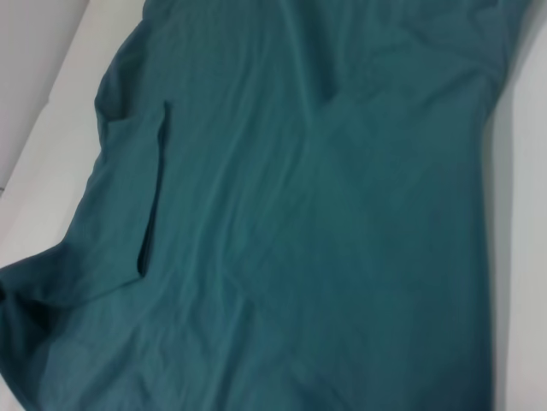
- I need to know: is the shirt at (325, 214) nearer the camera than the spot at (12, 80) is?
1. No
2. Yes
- 2
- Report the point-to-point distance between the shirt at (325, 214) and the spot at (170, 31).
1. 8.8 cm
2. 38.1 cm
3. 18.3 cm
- 2
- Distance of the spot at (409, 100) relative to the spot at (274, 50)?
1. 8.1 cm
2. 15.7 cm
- 2
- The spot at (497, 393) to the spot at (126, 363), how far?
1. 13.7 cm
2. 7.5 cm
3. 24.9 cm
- 3
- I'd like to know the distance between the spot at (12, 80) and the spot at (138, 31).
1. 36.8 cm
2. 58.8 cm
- 1
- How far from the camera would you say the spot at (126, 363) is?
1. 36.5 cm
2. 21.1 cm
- 1
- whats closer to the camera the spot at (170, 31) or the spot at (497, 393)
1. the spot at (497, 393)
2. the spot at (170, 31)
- 1
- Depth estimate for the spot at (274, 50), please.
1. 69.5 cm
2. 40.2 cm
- 2
